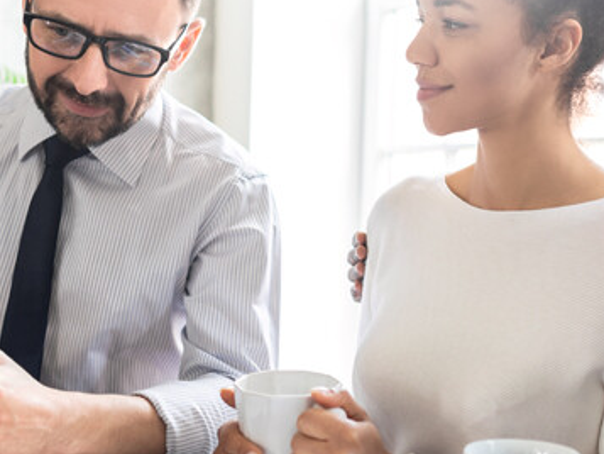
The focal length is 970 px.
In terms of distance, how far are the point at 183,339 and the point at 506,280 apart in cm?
55

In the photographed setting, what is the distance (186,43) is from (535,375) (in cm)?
80

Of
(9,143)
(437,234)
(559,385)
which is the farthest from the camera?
(9,143)

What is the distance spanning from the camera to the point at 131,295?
59.6 inches

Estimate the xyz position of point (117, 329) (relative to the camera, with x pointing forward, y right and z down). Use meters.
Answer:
(1.53, -0.28, 0.16)

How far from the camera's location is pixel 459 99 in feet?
4.14

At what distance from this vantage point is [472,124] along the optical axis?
4.22 ft

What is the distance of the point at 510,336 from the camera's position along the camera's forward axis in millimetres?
1188

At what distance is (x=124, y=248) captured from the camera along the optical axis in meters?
1.52

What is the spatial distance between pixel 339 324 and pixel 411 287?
8.22 ft

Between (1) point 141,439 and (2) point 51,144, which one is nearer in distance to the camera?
(1) point 141,439

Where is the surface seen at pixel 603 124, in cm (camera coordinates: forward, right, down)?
(252, 80, -27)

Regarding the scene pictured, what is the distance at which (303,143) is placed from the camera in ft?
12.2

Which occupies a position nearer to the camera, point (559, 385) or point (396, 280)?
point (559, 385)

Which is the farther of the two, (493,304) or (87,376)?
(87,376)

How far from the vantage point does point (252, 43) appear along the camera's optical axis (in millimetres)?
3661

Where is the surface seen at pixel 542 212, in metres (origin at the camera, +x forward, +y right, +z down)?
(1.24, 0.31, -0.02)

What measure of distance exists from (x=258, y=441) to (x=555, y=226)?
485 millimetres

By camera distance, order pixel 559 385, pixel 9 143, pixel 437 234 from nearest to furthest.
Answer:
pixel 559 385, pixel 437 234, pixel 9 143

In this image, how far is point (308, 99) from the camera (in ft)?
12.2

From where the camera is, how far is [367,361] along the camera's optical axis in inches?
52.2

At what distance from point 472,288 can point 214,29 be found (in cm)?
288

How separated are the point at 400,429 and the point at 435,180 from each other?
379 millimetres
